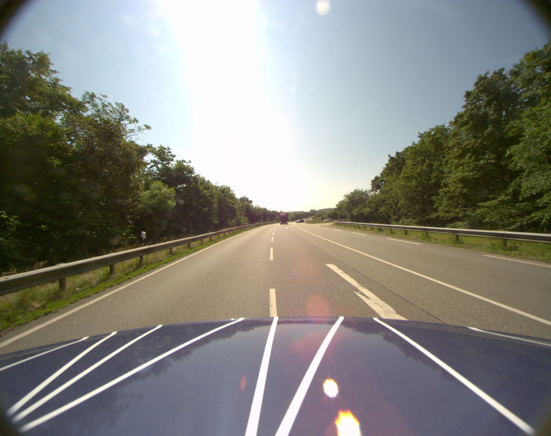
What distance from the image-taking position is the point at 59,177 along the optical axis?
8027 mm

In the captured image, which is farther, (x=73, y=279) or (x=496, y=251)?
(x=496, y=251)

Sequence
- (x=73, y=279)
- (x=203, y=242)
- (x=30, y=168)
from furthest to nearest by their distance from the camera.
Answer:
1. (x=203, y=242)
2. (x=30, y=168)
3. (x=73, y=279)

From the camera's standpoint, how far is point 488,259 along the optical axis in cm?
681

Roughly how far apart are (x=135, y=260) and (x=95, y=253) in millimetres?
10610

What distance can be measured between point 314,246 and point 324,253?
2.16 meters

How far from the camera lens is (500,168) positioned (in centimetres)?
1689

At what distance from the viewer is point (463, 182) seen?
1766cm

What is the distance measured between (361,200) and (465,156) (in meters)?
32.8

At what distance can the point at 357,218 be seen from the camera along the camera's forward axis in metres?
49.0

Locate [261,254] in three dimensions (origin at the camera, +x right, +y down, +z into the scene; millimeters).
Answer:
(-703, 1611, 9147)

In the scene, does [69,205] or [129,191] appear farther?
[129,191]

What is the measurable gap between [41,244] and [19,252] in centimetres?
512

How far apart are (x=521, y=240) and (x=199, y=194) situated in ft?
73.6

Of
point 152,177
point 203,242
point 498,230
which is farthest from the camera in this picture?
point 152,177

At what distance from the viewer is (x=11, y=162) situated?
26.0 feet

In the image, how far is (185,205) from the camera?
18438 mm

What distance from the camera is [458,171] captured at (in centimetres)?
1793

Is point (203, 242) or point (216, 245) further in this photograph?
point (203, 242)

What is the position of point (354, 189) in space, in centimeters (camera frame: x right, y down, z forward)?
(2070, -812, 5128)

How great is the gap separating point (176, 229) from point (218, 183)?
20.6 meters

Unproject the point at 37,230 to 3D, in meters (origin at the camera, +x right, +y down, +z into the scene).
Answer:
(-9.87, 0.44, 7.98)

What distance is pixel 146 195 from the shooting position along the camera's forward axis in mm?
13197
